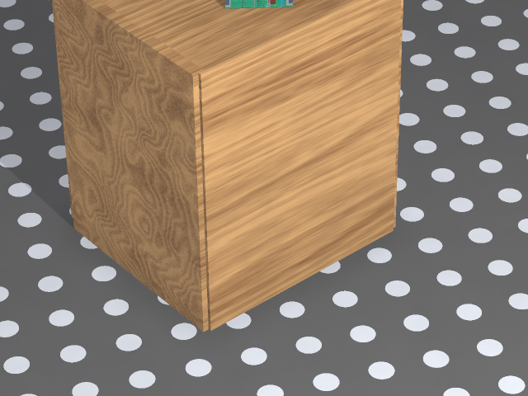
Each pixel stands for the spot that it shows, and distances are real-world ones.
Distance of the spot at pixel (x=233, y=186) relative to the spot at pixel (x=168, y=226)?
0.09 metres
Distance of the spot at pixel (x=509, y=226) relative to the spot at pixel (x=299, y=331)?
0.27 metres
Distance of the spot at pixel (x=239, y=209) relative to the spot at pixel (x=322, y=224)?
0.13 metres
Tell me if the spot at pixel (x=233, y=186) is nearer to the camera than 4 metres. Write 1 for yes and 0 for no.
1
